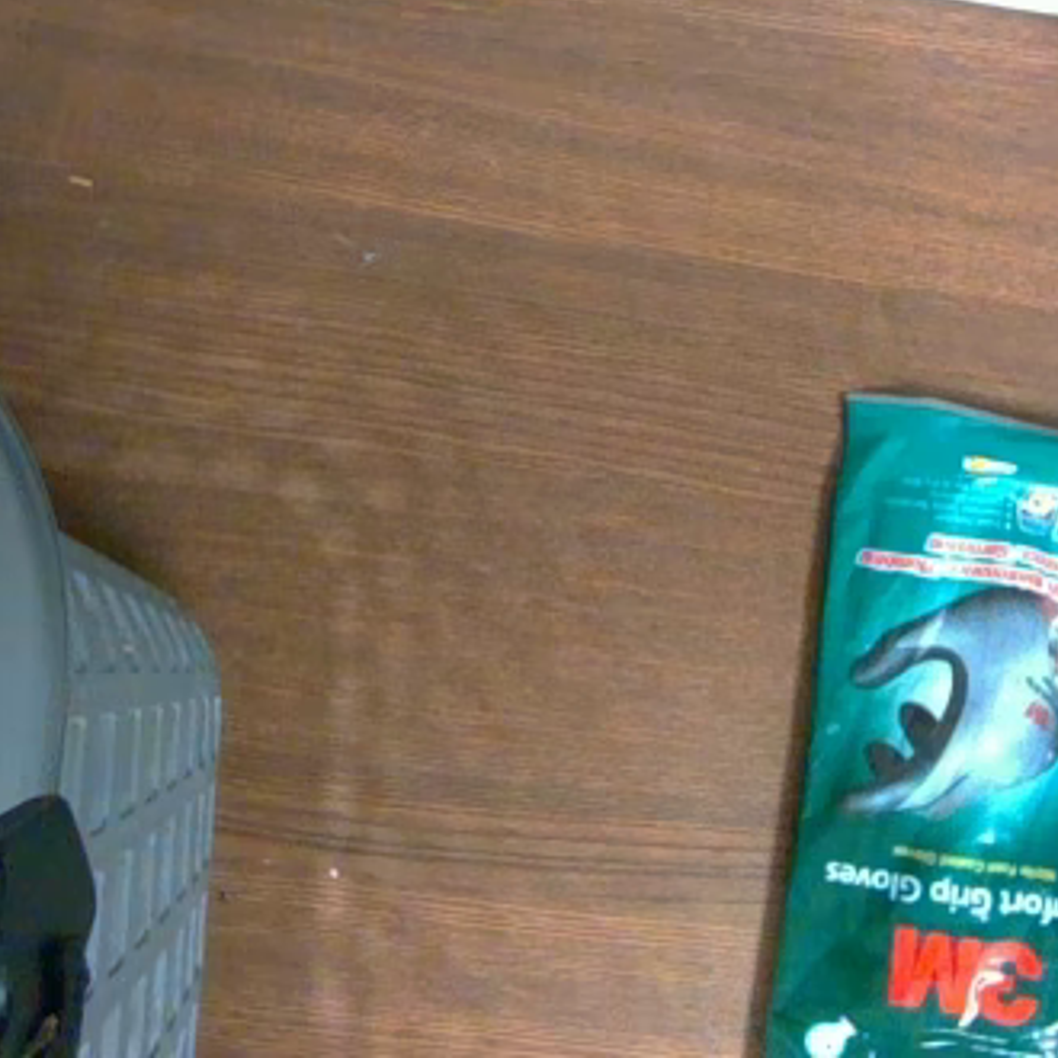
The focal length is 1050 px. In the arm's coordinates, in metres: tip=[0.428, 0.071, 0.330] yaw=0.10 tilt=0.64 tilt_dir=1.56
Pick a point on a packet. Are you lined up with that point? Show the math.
Packet: at (950, 957)
Going straight down, the gripper lands at: (536, 712)
Error right in the image: about 0.163 m
Error up in the image: about -0.092 m
Image right, in the arm's axes = (cos(yaw), sin(yaw)) = (cos(0.10), sin(0.10)) = (0.995, 0.100)
Image up, in the arm's axes = (-sin(yaw), cos(yaw)) = (-0.100, 0.995)
Move = error right * image right + error up * image up = 0.163 * (0.995, 0.100) + (-0.092) * (-0.100, 0.995) = (0.171, -0.075) m
Goal = tip + move = (0.428, 0.071) + (0.171, -0.075) = (0.599, -0.004) m
Distance to move = sqrt(0.171^2 + (-0.075)^2) = 0.187 m
Lined up (within 0.02 m)? 0.187 >= 0.02, so no
